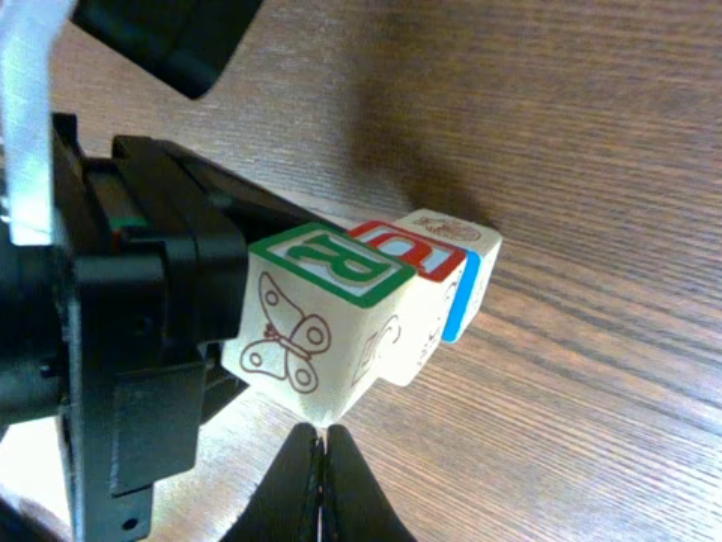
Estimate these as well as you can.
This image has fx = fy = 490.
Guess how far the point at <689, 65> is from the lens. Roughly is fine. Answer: 13 centimetres.
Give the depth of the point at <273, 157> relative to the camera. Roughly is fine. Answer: 19 centimetres.
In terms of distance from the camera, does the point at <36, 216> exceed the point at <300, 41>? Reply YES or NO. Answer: NO.
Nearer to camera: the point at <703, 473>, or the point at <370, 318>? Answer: The point at <370, 318>.
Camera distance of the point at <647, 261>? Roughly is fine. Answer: 15 centimetres.
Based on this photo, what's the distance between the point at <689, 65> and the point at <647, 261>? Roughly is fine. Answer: 5 centimetres.
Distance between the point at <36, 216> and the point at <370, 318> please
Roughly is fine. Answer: 6 centimetres.
